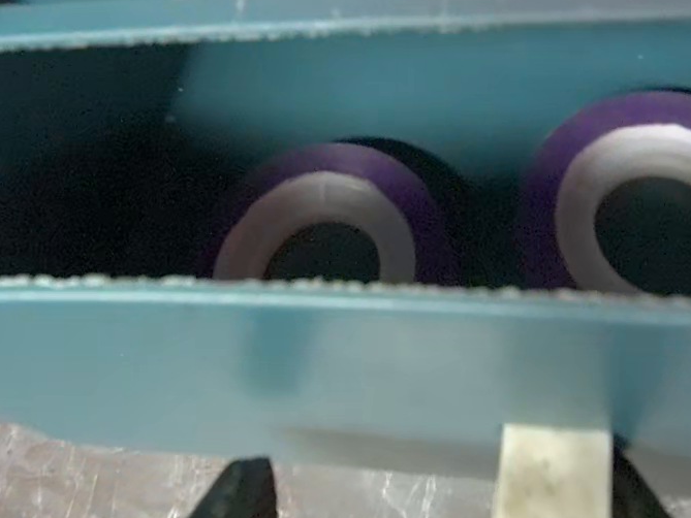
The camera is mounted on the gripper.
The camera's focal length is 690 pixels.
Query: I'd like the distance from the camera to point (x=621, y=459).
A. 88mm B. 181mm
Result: A. 88mm
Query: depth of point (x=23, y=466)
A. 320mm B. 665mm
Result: A. 320mm
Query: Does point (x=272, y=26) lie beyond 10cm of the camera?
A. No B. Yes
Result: A. No
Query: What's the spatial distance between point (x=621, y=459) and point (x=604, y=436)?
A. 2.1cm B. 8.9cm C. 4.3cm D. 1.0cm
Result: D. 1.0cm
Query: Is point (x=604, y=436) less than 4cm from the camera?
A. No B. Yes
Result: A. No
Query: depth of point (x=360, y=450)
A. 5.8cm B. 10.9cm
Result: B. 10.9cm
